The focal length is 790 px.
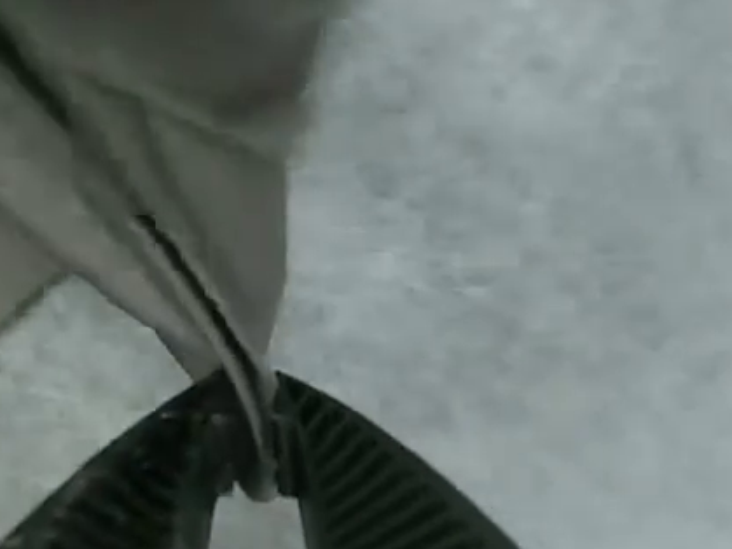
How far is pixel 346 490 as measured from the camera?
0.107m

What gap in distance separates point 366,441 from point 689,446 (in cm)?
27.3

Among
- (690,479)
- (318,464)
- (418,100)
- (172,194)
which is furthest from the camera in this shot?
(690,479)

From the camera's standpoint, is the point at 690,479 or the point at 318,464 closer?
the point at 318,464

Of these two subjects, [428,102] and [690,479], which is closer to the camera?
[428,102]

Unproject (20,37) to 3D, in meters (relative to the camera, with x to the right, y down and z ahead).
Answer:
(-0.085, -0.058, 0.191)

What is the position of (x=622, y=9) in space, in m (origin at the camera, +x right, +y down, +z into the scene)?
(0.086, -0.089, 0.276)

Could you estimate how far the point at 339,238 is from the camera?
25.7cm

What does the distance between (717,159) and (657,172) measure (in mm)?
27

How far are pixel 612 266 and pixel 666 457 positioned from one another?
96 millimetres

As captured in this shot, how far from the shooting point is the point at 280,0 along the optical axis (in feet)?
0.705

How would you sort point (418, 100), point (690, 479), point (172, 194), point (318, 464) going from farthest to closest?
point (690, 479)
point (418, 100)
point (172, 194)
point (318, 464)

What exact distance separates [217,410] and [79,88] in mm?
112

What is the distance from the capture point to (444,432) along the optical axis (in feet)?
0.974

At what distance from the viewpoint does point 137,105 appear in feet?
0.673

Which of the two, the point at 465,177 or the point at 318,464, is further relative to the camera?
the point at 465,177

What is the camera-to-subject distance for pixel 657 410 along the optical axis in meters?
0.336

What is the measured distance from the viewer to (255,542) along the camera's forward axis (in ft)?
0.915

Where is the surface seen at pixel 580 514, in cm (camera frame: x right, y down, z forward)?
(8.9, 10.0, 33.6)

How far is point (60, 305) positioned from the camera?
231mm

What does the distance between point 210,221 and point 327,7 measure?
0.074 meters

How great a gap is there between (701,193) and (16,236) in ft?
0.806

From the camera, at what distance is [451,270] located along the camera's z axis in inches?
10.94
